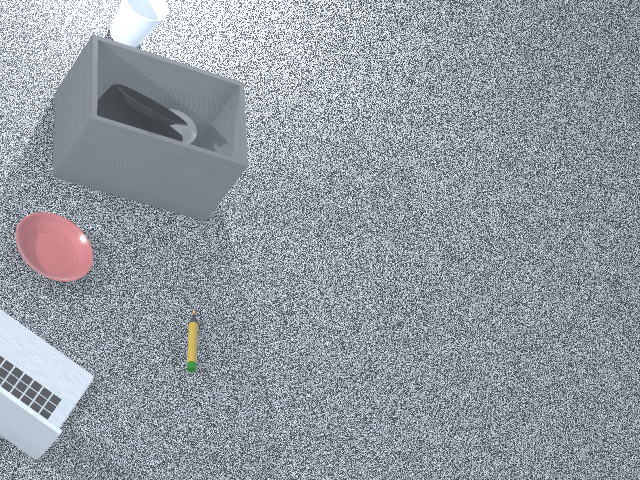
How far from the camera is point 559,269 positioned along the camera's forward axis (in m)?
4.67

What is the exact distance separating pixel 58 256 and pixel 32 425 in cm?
49.1

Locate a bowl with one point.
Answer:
(54, 246)

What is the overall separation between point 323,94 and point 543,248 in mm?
535

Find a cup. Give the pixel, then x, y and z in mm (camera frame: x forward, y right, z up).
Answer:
[137, 20], at (4365, -339, 407)

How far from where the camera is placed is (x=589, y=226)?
15.730 ft

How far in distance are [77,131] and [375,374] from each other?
27.38 inches

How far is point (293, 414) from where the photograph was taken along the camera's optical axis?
4090 millimetres

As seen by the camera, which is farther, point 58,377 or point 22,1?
point 22,1

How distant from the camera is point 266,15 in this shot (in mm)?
4691

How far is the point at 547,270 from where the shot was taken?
464.9 centimetres

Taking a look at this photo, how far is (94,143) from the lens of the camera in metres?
4.08

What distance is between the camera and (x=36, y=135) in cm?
418.6

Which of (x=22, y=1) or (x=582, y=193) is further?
(x=582, y=193)

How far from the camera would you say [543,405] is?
4.41 m

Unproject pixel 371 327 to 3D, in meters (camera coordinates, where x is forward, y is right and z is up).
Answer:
(4.312, 0.094, -0.160)

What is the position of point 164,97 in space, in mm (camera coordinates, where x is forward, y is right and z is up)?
(4281, -283, 259)

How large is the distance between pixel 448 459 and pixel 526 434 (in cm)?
20.6

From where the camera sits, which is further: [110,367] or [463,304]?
[463,304]
